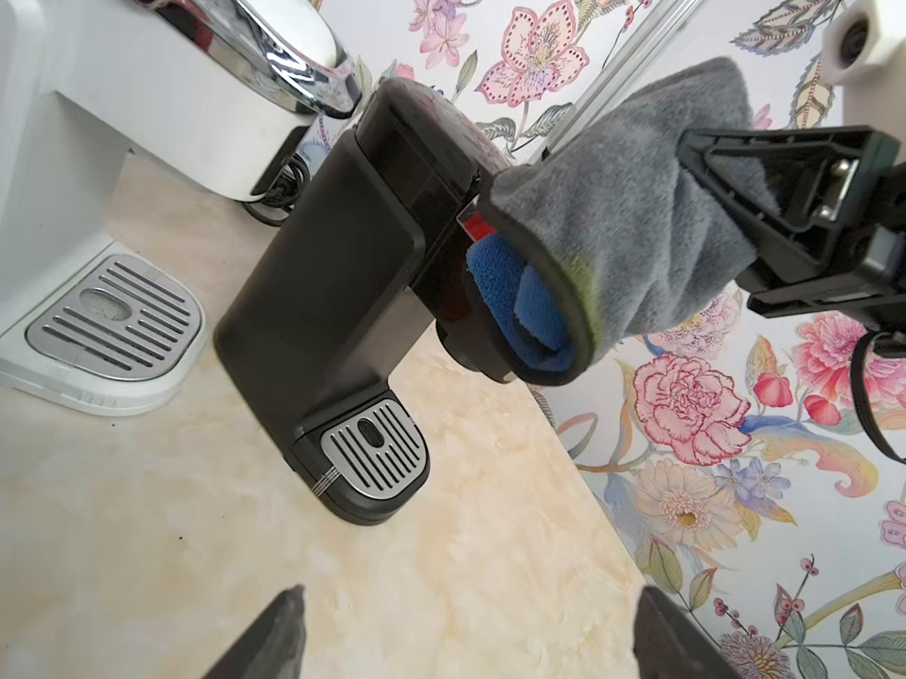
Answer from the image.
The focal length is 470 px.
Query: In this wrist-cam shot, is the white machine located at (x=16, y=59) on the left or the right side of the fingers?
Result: left
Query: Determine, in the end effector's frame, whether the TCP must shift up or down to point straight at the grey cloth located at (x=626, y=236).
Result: up
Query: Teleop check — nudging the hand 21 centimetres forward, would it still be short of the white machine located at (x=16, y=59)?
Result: Nope.
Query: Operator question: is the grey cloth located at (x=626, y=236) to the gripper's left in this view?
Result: Nope.
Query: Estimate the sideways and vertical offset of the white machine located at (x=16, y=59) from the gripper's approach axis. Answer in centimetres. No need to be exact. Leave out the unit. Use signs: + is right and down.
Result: -17, -10
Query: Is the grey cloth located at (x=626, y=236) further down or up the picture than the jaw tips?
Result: Up.
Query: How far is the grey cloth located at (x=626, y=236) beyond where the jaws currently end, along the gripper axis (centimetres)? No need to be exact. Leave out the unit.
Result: 14
